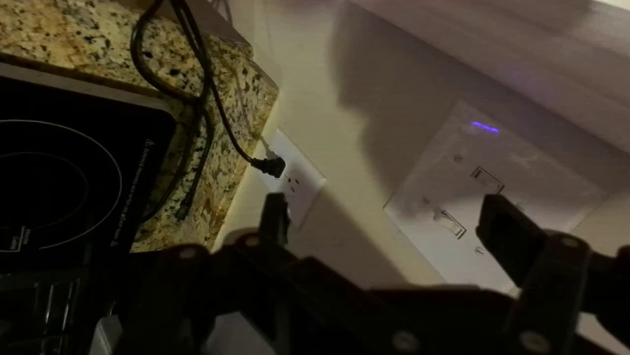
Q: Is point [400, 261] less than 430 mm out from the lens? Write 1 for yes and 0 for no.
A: 1
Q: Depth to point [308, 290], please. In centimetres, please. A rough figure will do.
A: 9
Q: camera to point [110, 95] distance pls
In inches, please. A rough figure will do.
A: 17
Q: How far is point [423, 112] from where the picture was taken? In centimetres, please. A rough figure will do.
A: 33
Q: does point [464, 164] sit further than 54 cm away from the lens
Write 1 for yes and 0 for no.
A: 0
